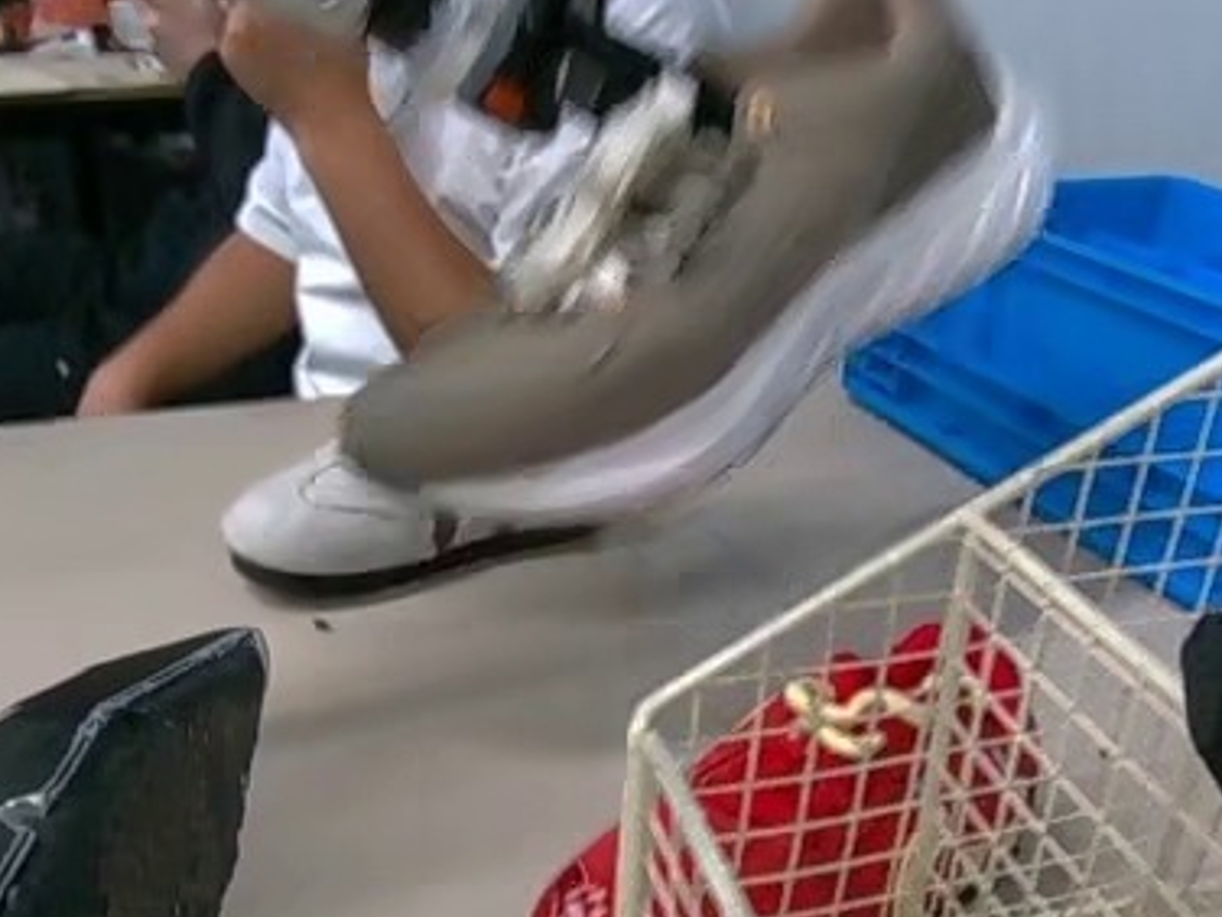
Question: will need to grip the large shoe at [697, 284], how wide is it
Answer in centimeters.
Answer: Best guess: 9.2 centimeters.

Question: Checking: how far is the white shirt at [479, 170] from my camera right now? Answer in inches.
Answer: The white shirt at [479, 170] sits about 32.9 inches away.

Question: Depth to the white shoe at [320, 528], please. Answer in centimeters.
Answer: Somewhere near 47.6 centimeters.

